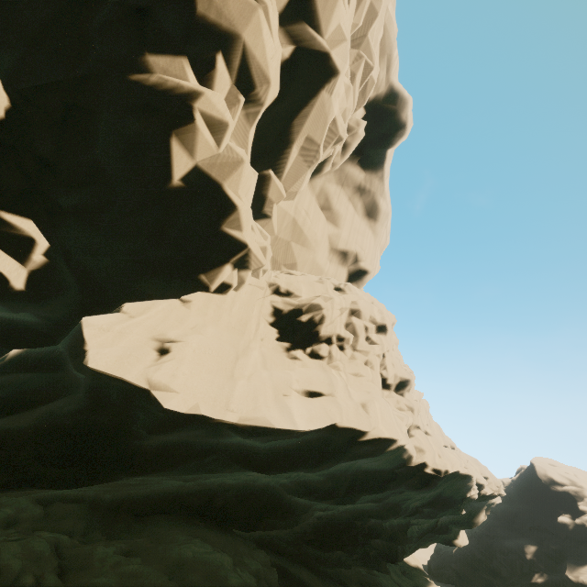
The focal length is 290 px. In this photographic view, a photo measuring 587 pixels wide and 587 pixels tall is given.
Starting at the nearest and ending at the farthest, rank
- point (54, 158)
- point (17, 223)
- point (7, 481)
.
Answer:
point (7, 481)
point (17, 223)
point (54, 158)

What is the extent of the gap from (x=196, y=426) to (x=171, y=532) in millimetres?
9919

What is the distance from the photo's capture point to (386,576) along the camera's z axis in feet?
70.2

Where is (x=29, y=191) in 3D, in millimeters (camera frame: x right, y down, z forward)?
(-7398, -2869, 8234)

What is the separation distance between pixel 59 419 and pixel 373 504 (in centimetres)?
1455

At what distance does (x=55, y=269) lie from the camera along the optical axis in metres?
8.53

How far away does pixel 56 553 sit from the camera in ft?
29.9

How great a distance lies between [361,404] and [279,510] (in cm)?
899

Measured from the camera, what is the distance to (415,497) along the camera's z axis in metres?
13.8

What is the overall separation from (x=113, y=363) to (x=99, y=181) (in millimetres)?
6602

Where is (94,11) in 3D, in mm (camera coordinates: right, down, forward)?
(-5655, -7995, 8320)

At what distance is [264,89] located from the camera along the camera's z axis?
11453mm

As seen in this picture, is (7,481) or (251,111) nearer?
(7,481)

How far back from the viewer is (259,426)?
5.13 m

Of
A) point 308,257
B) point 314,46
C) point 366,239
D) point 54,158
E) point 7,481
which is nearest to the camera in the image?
point 7,481

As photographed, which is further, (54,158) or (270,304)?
(270,304)

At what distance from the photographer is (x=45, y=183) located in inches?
340

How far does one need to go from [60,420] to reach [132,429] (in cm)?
116

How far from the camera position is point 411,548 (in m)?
23.6

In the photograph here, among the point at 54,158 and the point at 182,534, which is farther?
the point at 182,534

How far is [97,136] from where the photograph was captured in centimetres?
895

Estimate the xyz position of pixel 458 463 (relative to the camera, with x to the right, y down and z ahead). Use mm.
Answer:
(7091, 7328, 12641)

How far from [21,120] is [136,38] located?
13.2 ft
